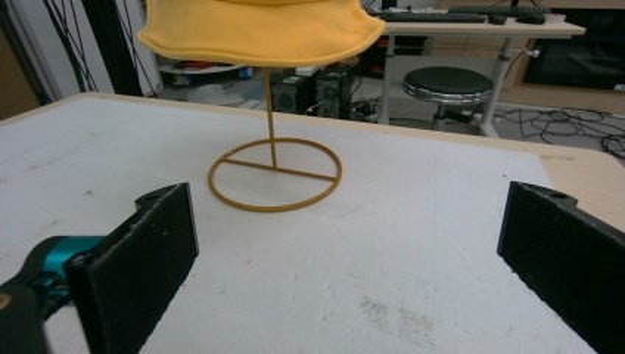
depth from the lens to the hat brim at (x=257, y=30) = 220 mm
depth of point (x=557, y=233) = 73 mm
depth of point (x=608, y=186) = 379 mm
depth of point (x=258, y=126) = 498 mm
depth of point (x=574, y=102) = 2136 mm
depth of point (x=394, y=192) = 347 mm
